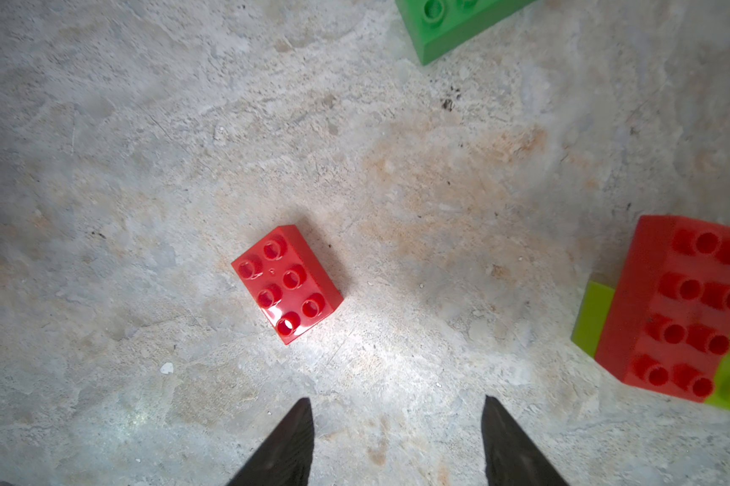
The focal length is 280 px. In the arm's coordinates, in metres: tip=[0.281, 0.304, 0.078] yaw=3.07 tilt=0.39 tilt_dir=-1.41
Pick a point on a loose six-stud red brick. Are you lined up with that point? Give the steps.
Loose six-stud red brick: pixel (288, 284)
Going straight down, the gripper lands at: (407, 333)
Offset right in the image ≈ -0.057 m
Offset up in the image ≈ 0.029 m
Image right, in the arm's axes = (cos(yaw), sin(yaw)) = (cos(3.07), sin(3.07)) = (-0.997, 0.072)
Image up, in the arm's axes = (-sin(yaw), cos(yaw)) = (-0.072, -0.997)
Move = offset right · image right + offset up · image up = -0.057 · (-0.997, 0.072) + 0.029 · (-0.072, -0.997) = (0.055, -0.033) m
Goal = tip + move = (0.281, 0.304) + (0.055, -0.033) = (0.336, 0.271) m
Length of the move = √(0.055² + (-0.033)²) = 0.064 m
Lined up (within 0.02 m)? 0.064 ≥ 0.02, so no
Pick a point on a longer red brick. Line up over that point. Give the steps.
Longer red brick: pixel (685, 305)
Going straight down, the gripper lands at: (407, 333)
Offset right in the image ≈ 0.107 m
Offset up in the image ≈ 0.031 m
Image right, in the arm's axes = (cos(yaw), sin(yaw)) = (cos(3.07), sin(3.07)) = (-0.997, 0.072)
Image up, in the arm's axes = (-sin(yaw), cos(yaw)) = (-0.072, -0.997)
Move = offset right · image right + offset up · image up = 0.107 · (-0.997, 0.072) + 0.031 · (-0.072, -0.997) = (-0.109, -0.023) m
Goal = tip + move = (0.281, 0.304) + (-0.109, -0.023) = (0.172, 0.281) m
Length of the move = √((-0.109)² + (-0.023)²) = 0.111 m
Lined up before the move (within 0.02 m)? 0.111 ≥ 0.02, so no
